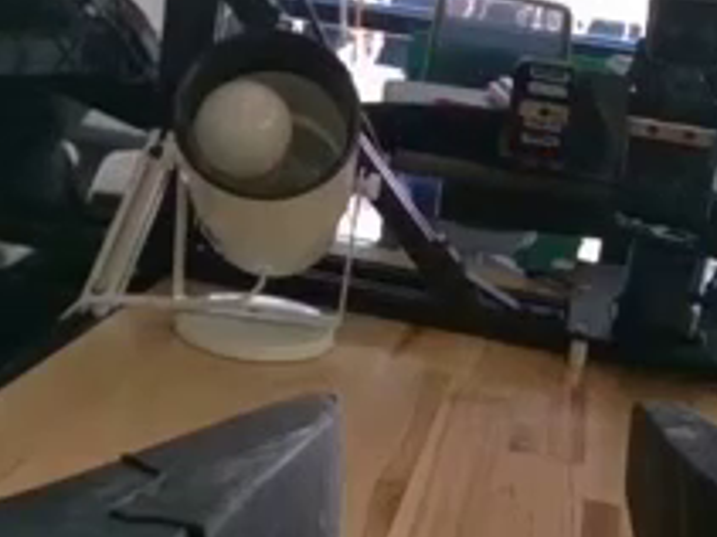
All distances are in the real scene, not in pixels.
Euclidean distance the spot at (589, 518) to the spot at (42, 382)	0.302 metres
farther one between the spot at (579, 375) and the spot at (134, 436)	The spot at (579, 375)
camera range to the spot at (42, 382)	0.613 metres
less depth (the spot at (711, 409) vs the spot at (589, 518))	The spot at (589, 518)
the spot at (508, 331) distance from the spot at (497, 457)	0.194 metres
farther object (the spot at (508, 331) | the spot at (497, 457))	The spot at (508, 331)
